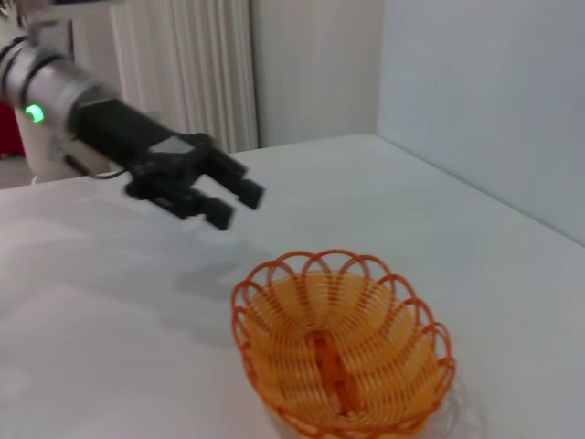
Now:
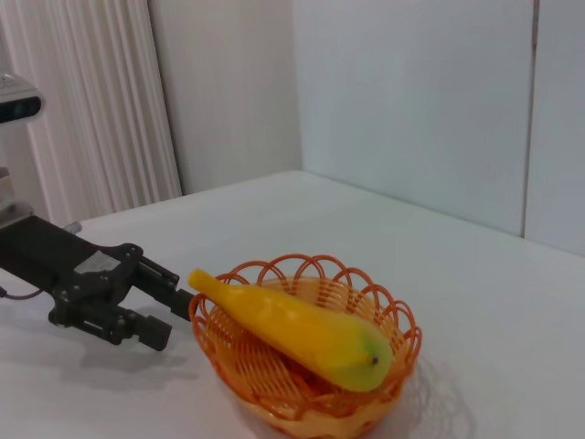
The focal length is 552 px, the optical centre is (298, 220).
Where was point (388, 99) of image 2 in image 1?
[473, 77]
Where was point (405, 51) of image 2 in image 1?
[498, 29]
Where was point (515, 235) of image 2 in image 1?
out of view
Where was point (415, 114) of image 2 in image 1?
[500, 98]
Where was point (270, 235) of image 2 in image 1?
[329, 210]
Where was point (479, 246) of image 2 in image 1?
[545, 253]
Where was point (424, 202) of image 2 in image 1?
[497, 192]
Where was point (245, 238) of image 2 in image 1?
[305, 210]
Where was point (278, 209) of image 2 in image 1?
[343, 180]
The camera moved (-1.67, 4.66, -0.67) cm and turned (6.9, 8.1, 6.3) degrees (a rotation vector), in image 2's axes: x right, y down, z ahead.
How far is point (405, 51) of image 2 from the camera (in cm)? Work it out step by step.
Same point in image 1: (498, 29)
Lens distortion: small
Without the rotation = (498, 29) rotated by (-6.9, -8.1, -6.3) degrees = (392, 91)
Shift in y = 91 - 51 = 40 px
Pixels from centre = 91 - 220 = -129 px
Depth = (focal length * move down - pixels from centre * move ahead) / shift = (552 * 4.66 - (-129) * (-0.67)) / 40 = (2572.32 - 86.43) / 40 = 2485.89 / 40 = 62.1 cm
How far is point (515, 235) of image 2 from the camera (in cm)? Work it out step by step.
Same point in image 1: out of view, so can't triangulate
Depth ≈ 54.7 cm
